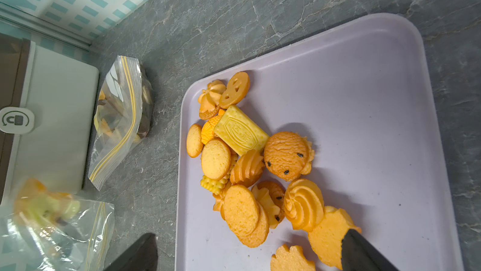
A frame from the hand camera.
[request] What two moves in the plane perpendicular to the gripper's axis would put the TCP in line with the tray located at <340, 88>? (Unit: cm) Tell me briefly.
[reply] You'd move 8.4 cm right and 3.9 cm up.
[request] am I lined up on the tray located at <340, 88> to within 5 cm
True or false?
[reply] false
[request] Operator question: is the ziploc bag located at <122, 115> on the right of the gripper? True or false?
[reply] false
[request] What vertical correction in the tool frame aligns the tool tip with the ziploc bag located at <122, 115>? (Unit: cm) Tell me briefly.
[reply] Go 2.9 cm down.
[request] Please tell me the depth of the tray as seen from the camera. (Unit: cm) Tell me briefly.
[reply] Looks like 18.4 cm.
